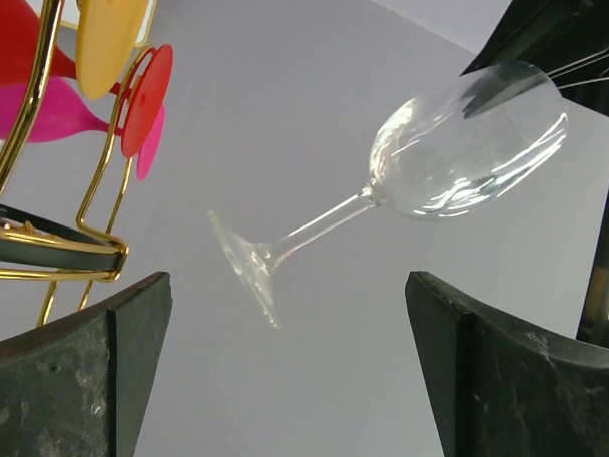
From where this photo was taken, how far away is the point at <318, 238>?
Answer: 77.4 cm.
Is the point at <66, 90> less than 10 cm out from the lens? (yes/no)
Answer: No.
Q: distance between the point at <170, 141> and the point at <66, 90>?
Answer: 37.4 cm.
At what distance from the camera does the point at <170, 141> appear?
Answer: 71.1 cm.
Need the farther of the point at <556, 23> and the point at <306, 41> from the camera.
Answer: The point at <306, 41>.
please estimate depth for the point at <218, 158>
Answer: 73.3 cm.
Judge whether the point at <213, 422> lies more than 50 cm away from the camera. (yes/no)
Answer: Yes.
